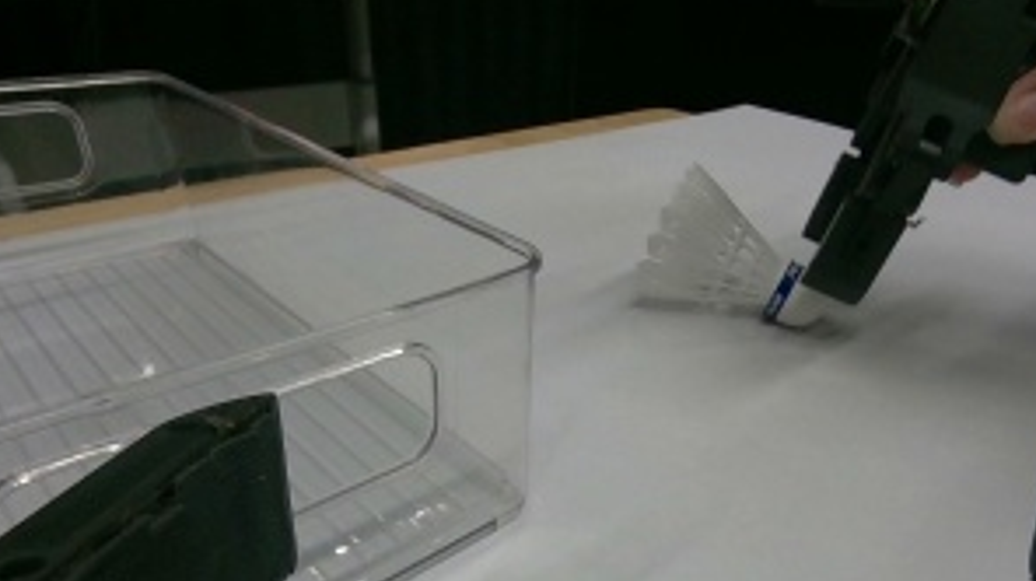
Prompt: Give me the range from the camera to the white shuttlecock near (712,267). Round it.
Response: 33 cm

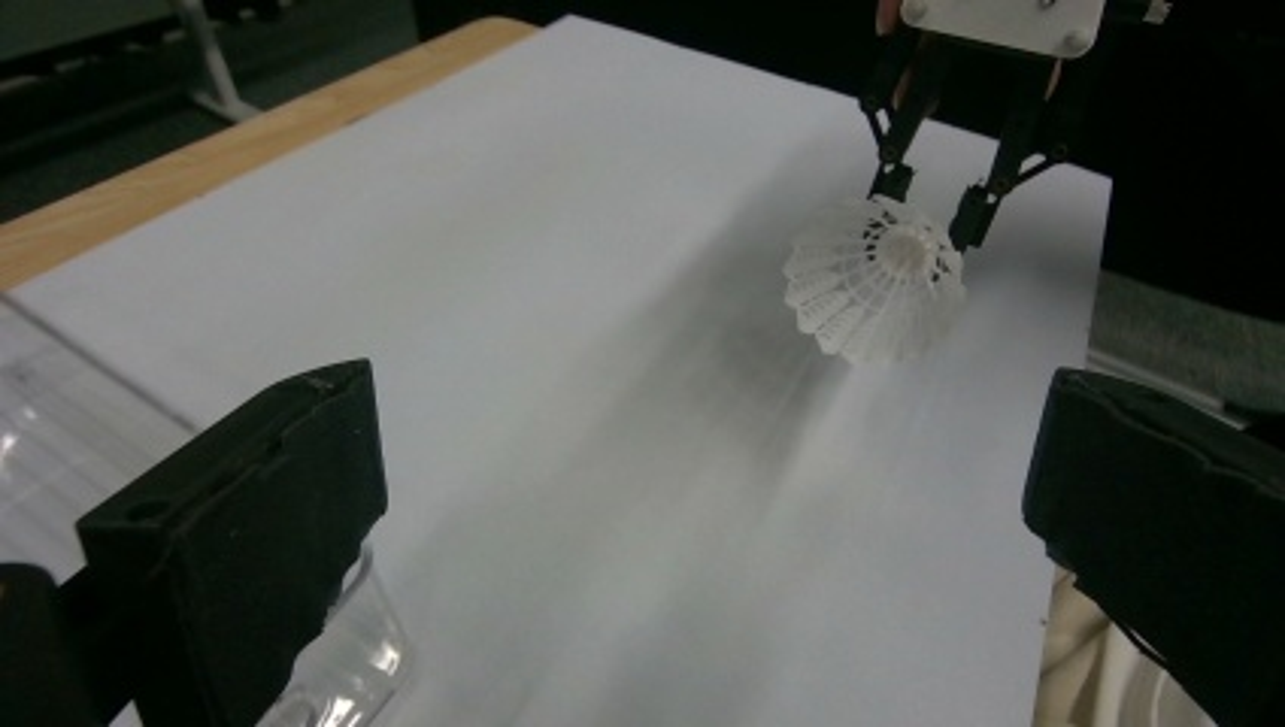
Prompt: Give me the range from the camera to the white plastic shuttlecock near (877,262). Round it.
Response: 26 cm

